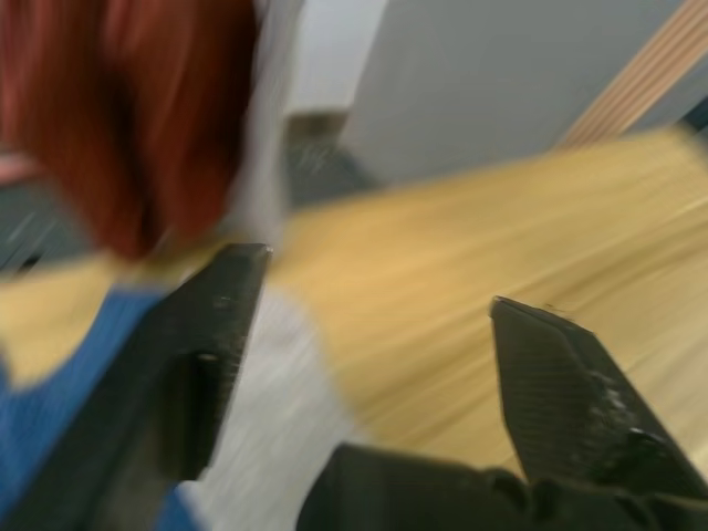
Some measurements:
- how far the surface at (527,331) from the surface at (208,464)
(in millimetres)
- 64 millimeters
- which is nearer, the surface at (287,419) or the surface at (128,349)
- The surface at (128,349)
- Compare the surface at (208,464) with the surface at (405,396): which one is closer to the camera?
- The surface at (208,464)
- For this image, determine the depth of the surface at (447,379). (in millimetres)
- 237 millimeters
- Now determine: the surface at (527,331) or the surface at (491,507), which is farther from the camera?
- The surface at (527,331)
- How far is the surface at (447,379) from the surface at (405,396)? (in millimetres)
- 26 millimeters
